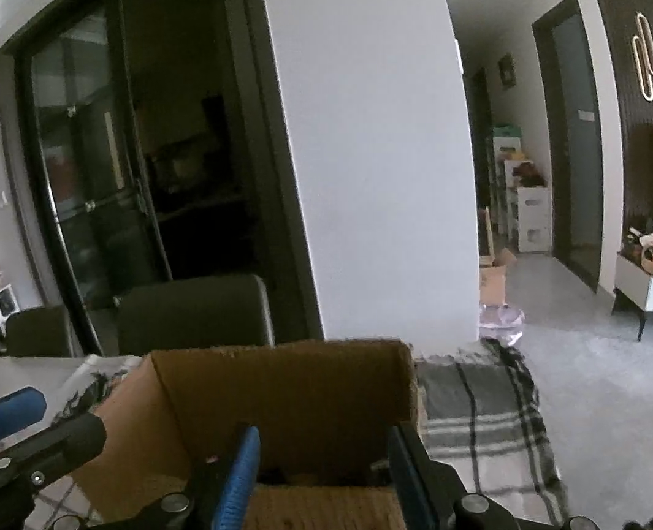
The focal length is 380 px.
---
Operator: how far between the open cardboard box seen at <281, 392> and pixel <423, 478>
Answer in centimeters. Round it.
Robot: roughly 24 cm
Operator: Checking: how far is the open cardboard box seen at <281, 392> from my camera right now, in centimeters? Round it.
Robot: roughly 30 cm
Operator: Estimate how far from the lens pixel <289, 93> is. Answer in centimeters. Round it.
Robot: roughly 118 cm
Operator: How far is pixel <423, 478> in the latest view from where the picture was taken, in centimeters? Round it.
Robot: roughly 8 cm
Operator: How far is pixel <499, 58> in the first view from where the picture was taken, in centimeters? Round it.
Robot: roughly 343 cm
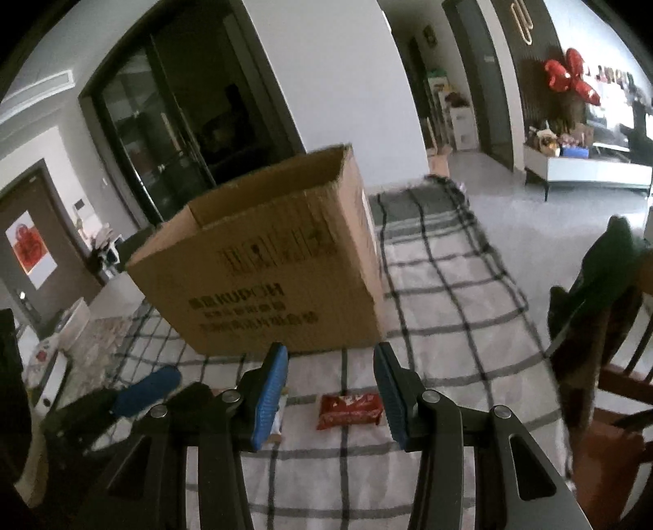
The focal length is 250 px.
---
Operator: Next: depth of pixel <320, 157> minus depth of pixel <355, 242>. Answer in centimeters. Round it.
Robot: roughly 9 cm
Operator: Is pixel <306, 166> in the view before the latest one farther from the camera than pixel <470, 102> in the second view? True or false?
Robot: false
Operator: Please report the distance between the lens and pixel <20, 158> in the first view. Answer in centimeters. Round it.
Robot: roughly 149 cm
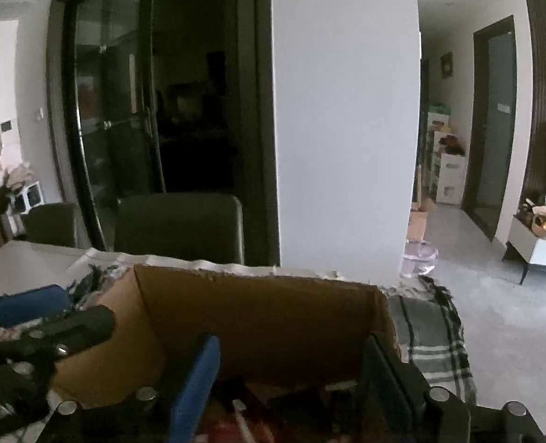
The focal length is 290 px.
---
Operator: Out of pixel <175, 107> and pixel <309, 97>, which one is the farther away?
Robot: pixel <175, 107>
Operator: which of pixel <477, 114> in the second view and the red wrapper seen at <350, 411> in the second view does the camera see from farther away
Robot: pixel <477, 114> in the second view
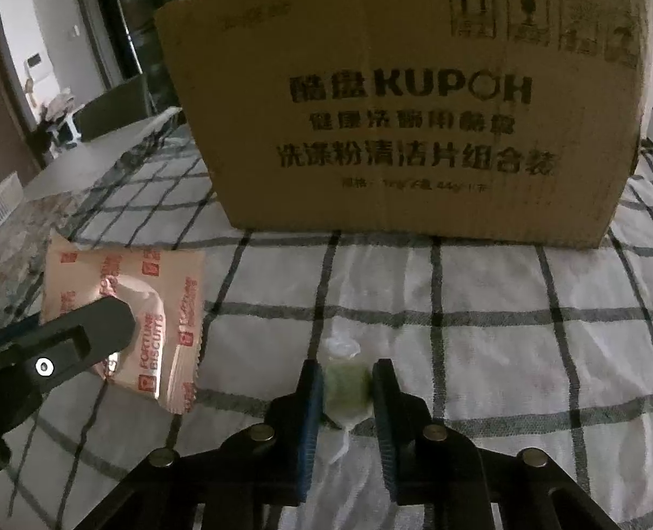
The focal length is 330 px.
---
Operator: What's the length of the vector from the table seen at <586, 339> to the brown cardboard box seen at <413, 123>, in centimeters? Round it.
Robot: roughly 13 cm
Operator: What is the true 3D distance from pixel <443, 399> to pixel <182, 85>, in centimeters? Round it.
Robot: roughly 19 cm
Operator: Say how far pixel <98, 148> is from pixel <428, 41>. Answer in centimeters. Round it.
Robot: roughly 81 cm
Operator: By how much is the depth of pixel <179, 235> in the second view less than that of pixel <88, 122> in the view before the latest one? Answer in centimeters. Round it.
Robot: 124 cm
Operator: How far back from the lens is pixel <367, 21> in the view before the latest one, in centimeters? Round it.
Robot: roughly 91 cm
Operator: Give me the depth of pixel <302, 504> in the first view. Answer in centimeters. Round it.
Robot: roughly 15 cm
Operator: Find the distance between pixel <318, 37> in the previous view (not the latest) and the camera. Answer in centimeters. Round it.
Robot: roughly 98 cm
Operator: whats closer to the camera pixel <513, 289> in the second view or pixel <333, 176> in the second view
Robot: pixel <513, 289> in the second view
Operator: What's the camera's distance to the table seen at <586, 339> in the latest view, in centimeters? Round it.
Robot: roughly 11 cm
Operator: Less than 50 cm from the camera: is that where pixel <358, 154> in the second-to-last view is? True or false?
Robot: false
